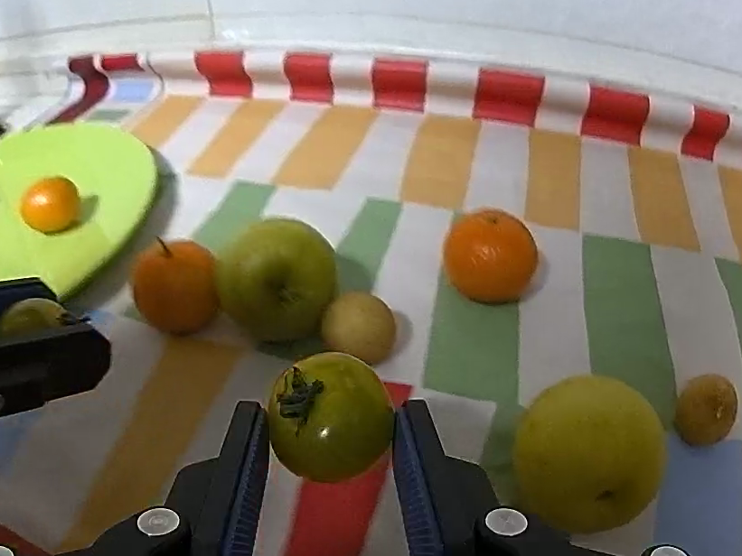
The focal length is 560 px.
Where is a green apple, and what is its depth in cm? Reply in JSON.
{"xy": [278, 267], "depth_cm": 20.5}
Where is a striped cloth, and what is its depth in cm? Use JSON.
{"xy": [685, 275], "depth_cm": 23.8}
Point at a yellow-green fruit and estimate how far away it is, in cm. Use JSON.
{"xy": [590, 450], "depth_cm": 13.6}
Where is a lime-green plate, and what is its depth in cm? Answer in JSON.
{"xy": [108, 165], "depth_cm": 32.6}
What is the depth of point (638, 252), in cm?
25.5
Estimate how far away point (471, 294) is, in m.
0.232
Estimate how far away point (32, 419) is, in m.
0.201
